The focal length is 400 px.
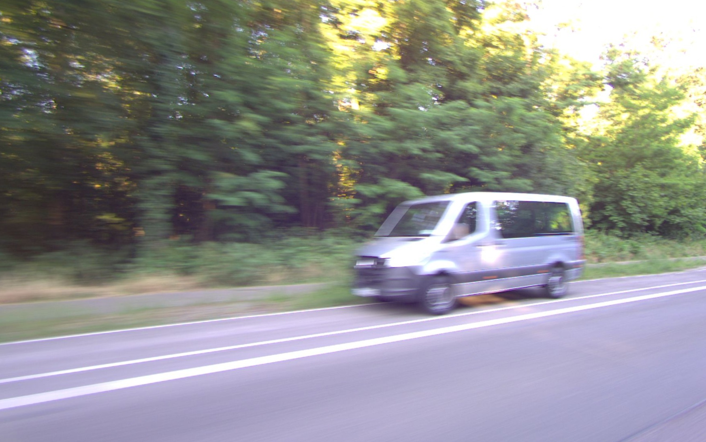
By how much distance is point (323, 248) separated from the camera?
1368 cm

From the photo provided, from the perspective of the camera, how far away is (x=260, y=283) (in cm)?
1135

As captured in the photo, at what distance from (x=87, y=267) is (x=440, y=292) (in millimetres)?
9199

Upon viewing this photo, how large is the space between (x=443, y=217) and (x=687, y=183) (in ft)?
99.3

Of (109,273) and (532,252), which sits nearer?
(532,252)

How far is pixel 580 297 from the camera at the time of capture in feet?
29.5

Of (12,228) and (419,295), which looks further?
(12,228)

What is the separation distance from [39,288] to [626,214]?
28886 mm

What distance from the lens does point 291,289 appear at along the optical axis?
971cm

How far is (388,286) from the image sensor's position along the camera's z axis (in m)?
7.18

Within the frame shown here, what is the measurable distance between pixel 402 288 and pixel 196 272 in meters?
6.51

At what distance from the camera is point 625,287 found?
1055 cm

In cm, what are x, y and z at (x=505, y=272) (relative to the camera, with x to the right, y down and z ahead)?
(315, 101, 832)

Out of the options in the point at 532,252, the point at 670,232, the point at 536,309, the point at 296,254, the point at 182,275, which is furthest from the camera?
the point at 670,232

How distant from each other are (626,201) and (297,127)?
802 inches

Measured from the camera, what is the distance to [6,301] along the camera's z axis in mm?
8372

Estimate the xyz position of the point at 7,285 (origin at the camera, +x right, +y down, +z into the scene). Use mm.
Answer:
(-7537, 1351, 8528)

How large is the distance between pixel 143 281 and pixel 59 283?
2011mm

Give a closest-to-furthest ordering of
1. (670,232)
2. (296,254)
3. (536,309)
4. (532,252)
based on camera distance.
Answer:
(536,309) → (532,252) → (296,254) → (670,232)

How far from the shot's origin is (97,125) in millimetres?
10262

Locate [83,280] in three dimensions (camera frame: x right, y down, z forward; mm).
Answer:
(-7107, 1490, 10358)

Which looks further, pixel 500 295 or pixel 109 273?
pixel 109 273

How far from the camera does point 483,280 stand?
8.00m
